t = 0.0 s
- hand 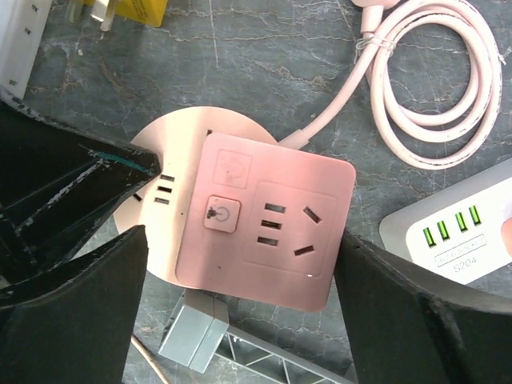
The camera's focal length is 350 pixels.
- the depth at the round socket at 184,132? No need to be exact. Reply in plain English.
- From the lens, the round socket at 184,132 is about 18cm away.
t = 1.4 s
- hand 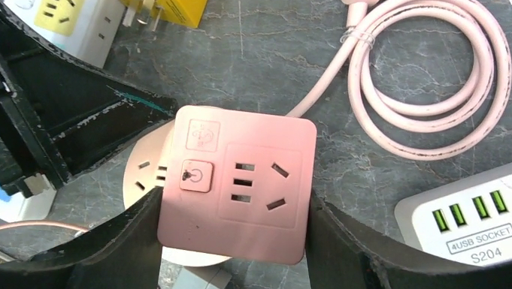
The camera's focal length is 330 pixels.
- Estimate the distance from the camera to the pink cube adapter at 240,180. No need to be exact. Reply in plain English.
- The pink cube adapter at 240,180 sits 13cm from the camera.
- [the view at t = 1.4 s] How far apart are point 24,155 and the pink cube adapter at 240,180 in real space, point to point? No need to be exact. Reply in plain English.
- The estimated distance from the pink cube adapter at 240,180 to point 24,155 is 10cm.
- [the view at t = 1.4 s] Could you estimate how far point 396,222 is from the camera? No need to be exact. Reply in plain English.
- The estimated depth of point 396,222 from the camera is 21cm.
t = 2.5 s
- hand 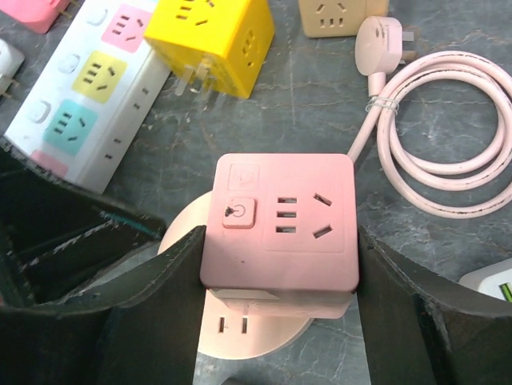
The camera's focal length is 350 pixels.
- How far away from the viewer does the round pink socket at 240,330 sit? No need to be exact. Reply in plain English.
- The round pink socket at 240,330 appears at a camera distance of 18cm.
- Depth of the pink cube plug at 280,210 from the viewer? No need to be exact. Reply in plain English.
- The pink cube plug at 280,210 is at a depth of 13cm.
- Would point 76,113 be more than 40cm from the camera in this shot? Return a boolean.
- False
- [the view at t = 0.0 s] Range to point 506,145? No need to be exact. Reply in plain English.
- The estimated depth of point 506,145 from the camera is 24cm.
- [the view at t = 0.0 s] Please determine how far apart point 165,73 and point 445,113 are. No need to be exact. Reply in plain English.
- The segment joining point 165,73 and point 445,113 has a length of 18cm.
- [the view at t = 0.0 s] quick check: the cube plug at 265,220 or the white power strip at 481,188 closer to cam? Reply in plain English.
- Between the white power strip at 481,188 and the cube plug at 265,220, the nearer to the camera turns out to be the cube plug.
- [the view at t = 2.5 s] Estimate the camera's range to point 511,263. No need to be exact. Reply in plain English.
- The camera sees point 511,263 at a depth of 18cm.
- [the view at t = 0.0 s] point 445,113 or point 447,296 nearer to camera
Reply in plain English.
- Measured from the camera, the closer of point 445,113 and point 447,296 is point 447,296.
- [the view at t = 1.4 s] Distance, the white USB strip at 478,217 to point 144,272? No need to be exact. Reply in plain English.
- A string stretched from the white USB strip at 478,217 to point 144,272 would measure 18cm.
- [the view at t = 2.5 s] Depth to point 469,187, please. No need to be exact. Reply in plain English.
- The picture puts point 469,187 at a depth of 20cm.
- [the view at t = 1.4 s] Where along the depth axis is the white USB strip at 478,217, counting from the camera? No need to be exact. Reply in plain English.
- The z-distance from the camera to the white USB strip at 478,217 is 18cm.
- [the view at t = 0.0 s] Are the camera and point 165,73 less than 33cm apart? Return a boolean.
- True
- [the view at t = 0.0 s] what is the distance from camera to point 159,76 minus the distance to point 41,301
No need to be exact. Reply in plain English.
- The front-to-back separation from point 41,301 back to point 159,76 is 14cm.
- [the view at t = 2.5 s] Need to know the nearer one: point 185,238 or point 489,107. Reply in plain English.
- Of point 185,238 and point 489,107, nearest the camera position is point 185,238.
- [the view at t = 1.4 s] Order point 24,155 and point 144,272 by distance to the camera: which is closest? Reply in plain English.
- Of point 24,155 and point 144,272, the shallower in depth is point 144,272.
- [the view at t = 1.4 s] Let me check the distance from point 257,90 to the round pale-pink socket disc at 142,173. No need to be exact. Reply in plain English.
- The direct distance between point 257,90 and the round pale-pink socket disc at 142,173 works out to 10cm.
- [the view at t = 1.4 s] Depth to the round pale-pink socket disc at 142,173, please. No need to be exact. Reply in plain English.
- The round pale-pink socket disc at 142,173 lies at roughly 21cm from the camera.
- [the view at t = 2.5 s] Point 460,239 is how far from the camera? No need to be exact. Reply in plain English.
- The estimated depth of point 460,239 from the camera is 20cm.
